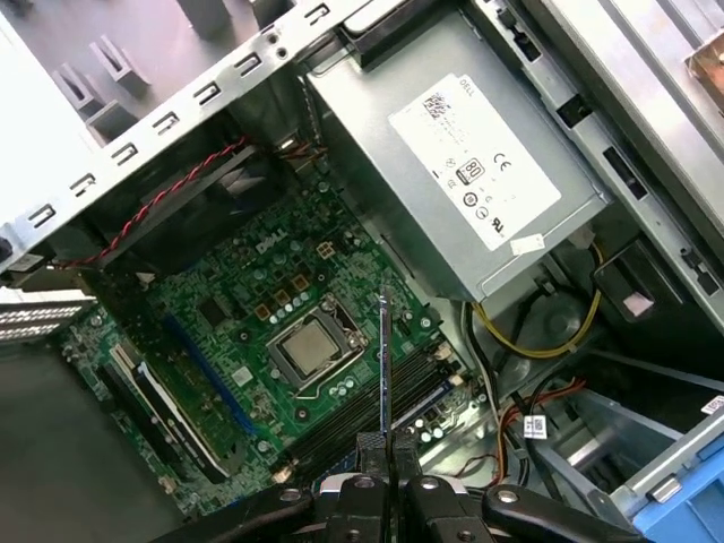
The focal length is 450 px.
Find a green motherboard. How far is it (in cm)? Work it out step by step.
Pixel: (260, 338)
Edges: (119, 420), (370, 237)
Size in pixels = √((370 − 119)² + (420 − 237)²) = 311 px
True size ≈ 24.0 cm
Distance from the camera = focal length × true size ÷ size in pixels = 450 × 24.0 ÷ 311 = 34.7 cm
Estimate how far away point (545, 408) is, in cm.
35.0
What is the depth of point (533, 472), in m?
0.319
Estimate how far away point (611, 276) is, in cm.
21.1
